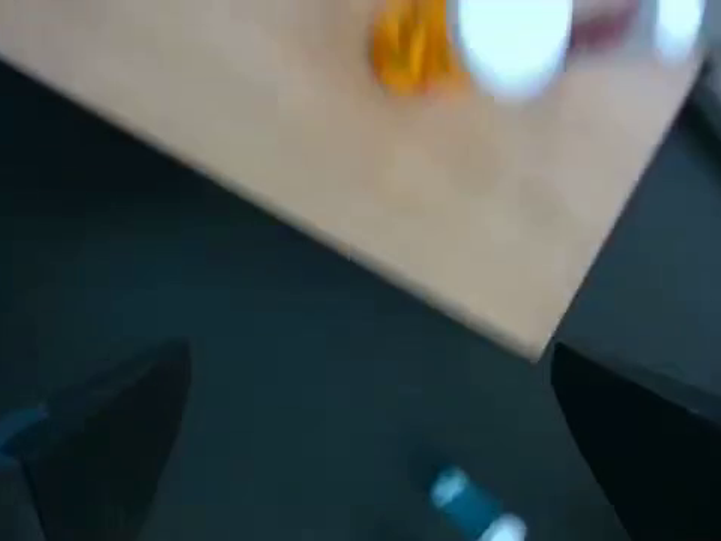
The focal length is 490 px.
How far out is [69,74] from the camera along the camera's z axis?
166mm

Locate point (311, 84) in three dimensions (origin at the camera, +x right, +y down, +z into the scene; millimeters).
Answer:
(-21, -78, 203)

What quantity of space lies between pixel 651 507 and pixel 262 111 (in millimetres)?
179

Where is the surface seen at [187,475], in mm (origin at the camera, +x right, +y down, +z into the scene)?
(-106, 125, 287)

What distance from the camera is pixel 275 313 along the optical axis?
0.287m

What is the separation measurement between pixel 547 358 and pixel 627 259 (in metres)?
0.097

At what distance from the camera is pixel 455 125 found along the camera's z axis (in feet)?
0.780

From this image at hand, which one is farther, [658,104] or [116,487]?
[658,104]

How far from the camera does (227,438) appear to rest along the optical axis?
0.961 ft

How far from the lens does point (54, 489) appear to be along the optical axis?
59mm

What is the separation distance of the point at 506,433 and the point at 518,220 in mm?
191

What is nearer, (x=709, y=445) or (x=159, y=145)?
(x=709, y=445)

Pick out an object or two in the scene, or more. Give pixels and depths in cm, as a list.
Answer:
- orange bottle (409, 54): 20.6 cm
- board (296, 167): 21.0 cm

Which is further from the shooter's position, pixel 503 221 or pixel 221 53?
pixel 503 221

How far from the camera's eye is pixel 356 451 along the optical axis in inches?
13.14

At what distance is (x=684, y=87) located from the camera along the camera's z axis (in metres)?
0.303

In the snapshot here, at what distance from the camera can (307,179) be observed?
21.3cm

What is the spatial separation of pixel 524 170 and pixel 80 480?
9.80 inches
